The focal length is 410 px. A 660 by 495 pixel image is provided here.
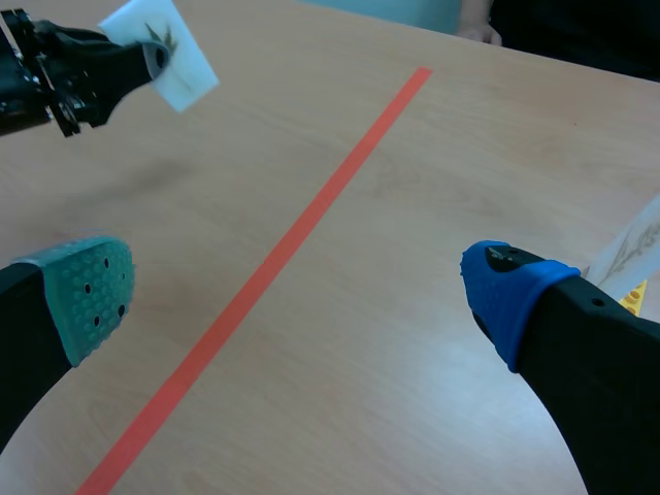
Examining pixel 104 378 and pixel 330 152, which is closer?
pixel 104 378

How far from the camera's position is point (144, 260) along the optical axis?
0.387 metres

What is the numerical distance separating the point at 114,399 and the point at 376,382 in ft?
0.680

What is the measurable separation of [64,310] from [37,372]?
14 millimetres

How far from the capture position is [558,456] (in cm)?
28.0

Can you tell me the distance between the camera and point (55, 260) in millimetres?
87

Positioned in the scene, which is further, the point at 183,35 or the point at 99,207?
the point at 99,207

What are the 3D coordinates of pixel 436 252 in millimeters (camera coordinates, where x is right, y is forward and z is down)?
(93, 377, 6)

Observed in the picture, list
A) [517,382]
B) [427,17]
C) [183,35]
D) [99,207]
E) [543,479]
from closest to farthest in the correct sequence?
[543,479] < [517,382] < [183,35] < [99,207] < [427,17]

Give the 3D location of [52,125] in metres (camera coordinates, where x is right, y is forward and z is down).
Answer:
(-0.366, 0.513, -0.155)

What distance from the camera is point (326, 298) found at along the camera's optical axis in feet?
1.169

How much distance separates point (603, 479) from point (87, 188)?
50.8 cm

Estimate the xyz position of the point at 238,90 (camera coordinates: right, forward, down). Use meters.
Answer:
(-0.129, 0.530, -0.205)

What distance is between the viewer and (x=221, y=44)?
594 mm

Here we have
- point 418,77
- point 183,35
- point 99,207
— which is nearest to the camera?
point 183,35

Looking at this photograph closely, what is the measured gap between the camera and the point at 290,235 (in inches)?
15.58

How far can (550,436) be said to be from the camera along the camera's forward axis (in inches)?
11.30

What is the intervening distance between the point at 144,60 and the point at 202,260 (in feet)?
0.580

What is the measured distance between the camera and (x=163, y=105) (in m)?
0.520

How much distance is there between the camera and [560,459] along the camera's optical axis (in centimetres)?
27.9

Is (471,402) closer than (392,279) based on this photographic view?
Yes

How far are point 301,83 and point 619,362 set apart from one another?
0.527 meters

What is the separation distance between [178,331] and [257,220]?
0.426 ft
